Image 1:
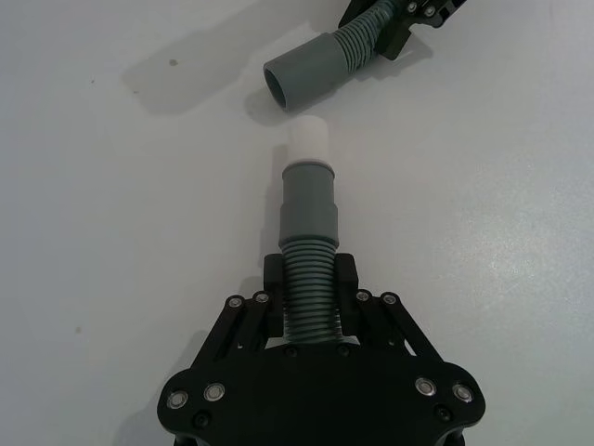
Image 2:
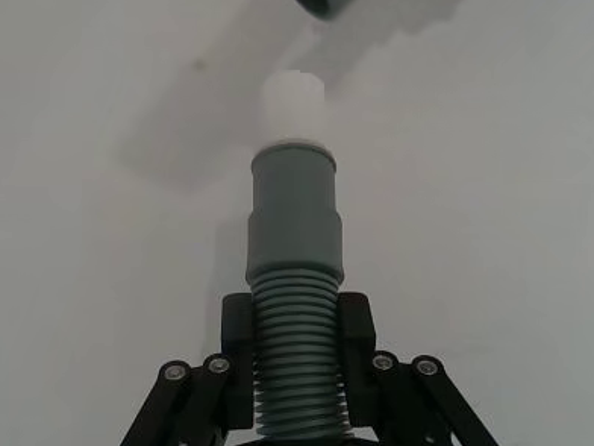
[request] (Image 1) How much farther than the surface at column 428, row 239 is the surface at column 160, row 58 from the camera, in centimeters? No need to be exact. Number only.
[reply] 5
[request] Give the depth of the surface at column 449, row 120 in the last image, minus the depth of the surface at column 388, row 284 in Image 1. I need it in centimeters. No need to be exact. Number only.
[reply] 5
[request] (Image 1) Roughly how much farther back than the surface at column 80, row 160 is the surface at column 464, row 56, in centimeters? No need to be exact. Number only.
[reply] 5
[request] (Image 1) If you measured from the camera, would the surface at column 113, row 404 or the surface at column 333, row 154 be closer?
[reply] surface at column 113, row 404
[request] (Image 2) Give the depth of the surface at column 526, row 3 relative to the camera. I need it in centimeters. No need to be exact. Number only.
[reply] 25
